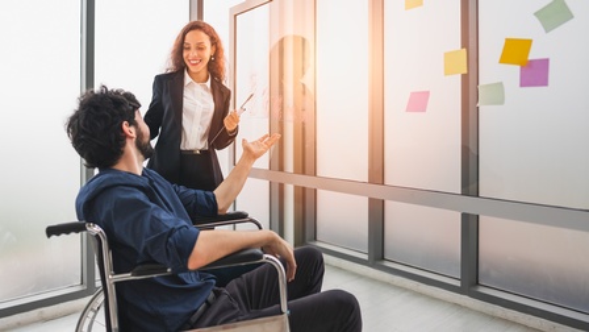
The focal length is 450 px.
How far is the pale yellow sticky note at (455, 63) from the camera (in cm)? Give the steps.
Edges: (455, 49), (455, 74)
True size ≈ 12.2 cm
Size in pixels = 74 - 49 = 25 px
Distance = focal length × true size / size in pixels = 450 × 12.2 / 25 = 219.6 cm
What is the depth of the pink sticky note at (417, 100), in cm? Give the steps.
Edges: (407, 101), (428, 101)
True size ≈ 11.6 cm
Size in pixels = 428 - 407 = 21 px
Distance = focal length × true size / size in pixels = 450 × 11.6 / 21 = 248.6 cm
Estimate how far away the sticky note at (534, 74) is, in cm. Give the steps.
Edges: (519, 72), (548, 72)
True size ≈ 12.5 cm
Size in pixels = 548 - 519 = 29 px
Distance = focal length × true size / size in pixels = 450 × 12.5 / 29 = 194.0 cm
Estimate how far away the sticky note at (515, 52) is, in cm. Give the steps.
Edges: (499, 62), (532, 39)
True size ≈ 17.8 cm
Size in pixels = √((532 - 499)² + (62 - 39)²) = 40 px
Distance = focal length × true size / size in pixels = 450 × 17.8 / 40 = 200.2 cm
